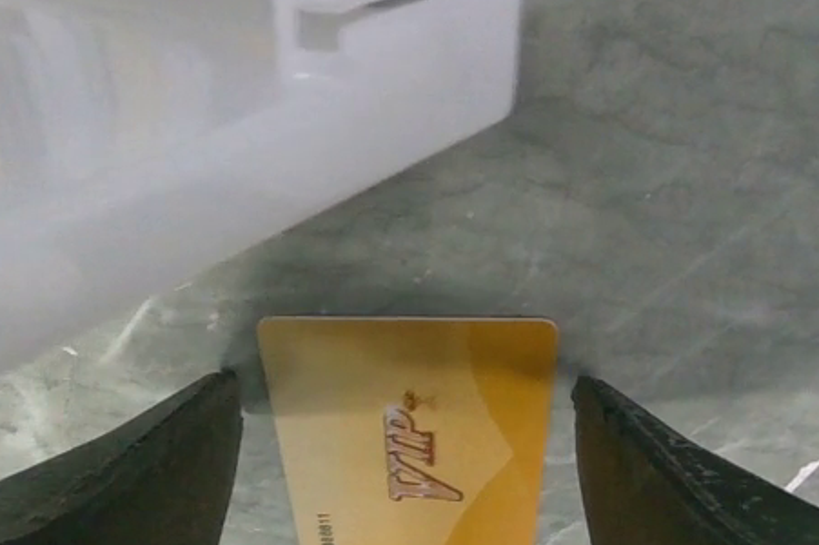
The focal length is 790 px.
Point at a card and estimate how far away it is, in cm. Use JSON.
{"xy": [405, 396], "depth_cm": 15.2}
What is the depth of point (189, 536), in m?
0.118
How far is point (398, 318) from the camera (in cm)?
14.0
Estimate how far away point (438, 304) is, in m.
0.138
